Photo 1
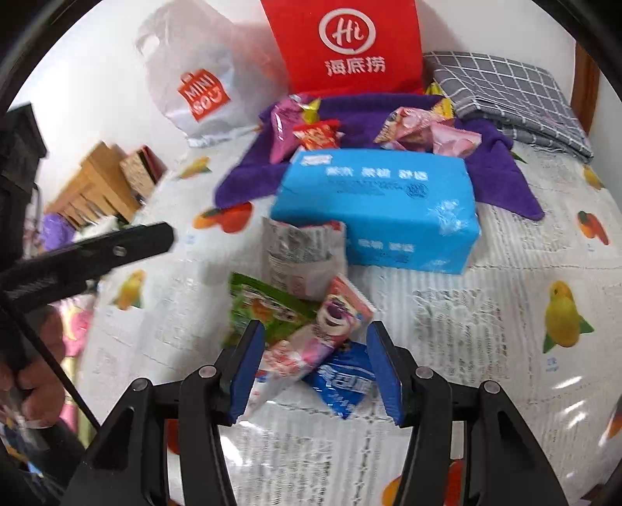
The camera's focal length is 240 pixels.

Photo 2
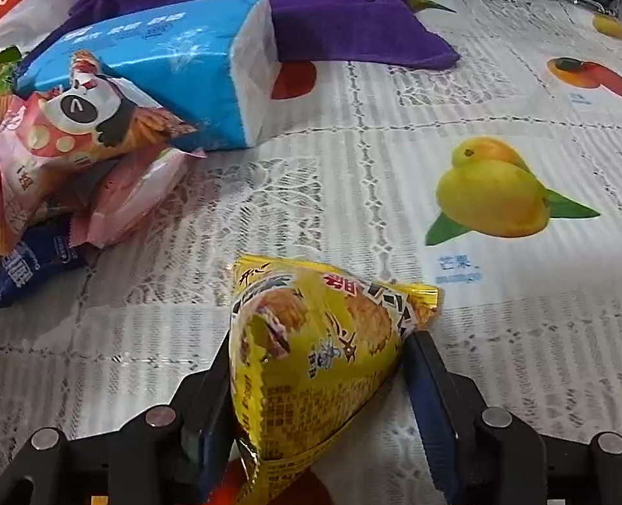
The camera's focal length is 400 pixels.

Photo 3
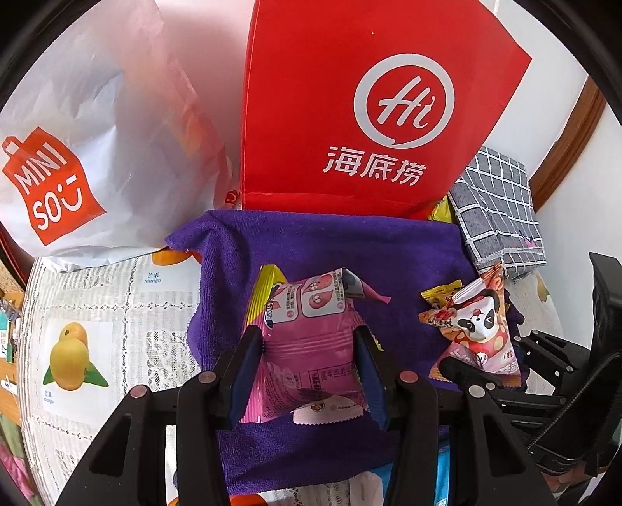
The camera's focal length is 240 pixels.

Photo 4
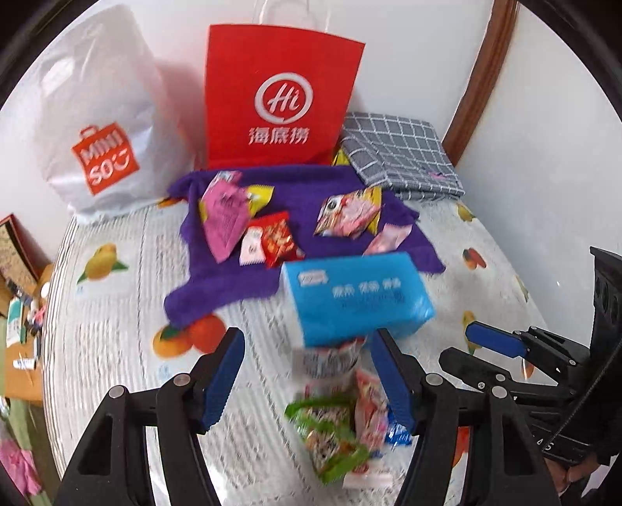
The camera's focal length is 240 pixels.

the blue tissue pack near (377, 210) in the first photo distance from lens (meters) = 0.152
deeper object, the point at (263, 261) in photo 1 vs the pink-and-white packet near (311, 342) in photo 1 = point at (263, 261) in photo 1
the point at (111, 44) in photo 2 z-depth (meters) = 0.173
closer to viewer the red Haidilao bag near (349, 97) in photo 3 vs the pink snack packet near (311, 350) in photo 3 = pink snack packet
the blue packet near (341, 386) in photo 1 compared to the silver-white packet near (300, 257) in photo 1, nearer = blue packet
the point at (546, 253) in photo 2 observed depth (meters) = 0.139
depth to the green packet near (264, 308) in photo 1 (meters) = 0.162
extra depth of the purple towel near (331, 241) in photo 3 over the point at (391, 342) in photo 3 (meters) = 0.033
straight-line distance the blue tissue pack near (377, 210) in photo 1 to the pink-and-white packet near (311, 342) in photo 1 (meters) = 0.093
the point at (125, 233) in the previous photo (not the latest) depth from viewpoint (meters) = 0.147
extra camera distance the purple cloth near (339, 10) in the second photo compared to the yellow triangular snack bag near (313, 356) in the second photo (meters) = 0.151
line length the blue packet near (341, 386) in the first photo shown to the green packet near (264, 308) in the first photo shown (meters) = 0.073
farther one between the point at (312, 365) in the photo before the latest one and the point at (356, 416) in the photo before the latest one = point at (356, 416) in the photo before the latest one
